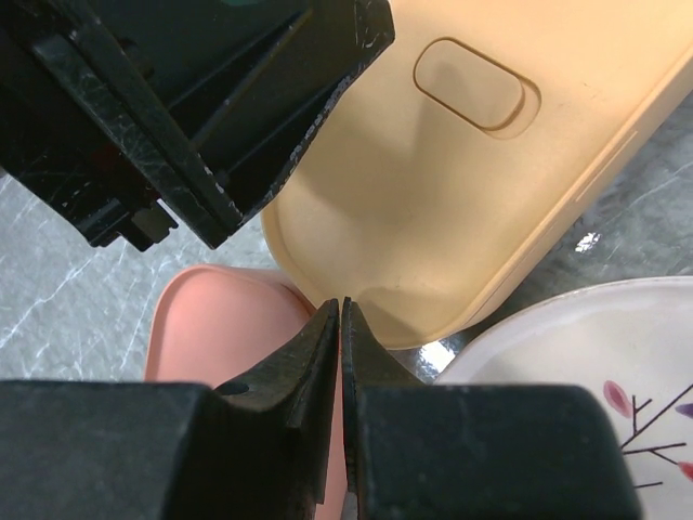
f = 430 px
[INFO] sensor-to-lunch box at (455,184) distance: 13.9cm.
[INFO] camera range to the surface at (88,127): 7.8cm.
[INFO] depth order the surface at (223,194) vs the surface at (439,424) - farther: The surface at (223,194).
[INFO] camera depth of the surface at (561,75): 12.3cm.
